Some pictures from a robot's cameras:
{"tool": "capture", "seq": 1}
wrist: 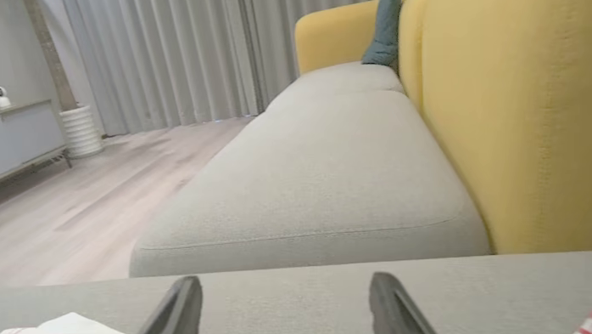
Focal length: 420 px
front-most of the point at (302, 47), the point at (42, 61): the point at (302, 47)
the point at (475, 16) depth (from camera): 0.73 m
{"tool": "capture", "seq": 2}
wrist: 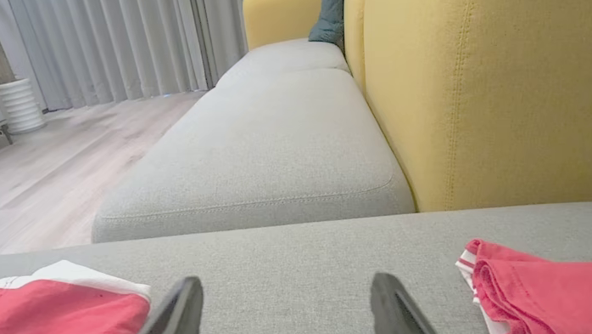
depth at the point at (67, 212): 1.63 m
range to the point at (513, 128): 0.56 m
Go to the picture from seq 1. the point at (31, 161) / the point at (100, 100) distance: 1.54 m
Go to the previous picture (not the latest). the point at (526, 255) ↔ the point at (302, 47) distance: 2.62 m
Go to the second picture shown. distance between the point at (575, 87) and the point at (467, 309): 0.36 m
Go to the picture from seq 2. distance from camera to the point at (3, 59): 3.23 m
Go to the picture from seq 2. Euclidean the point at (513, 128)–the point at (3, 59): 3.72 m
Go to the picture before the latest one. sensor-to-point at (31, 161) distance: 2.74 m
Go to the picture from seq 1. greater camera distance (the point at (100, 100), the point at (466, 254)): the point at (100, 100)
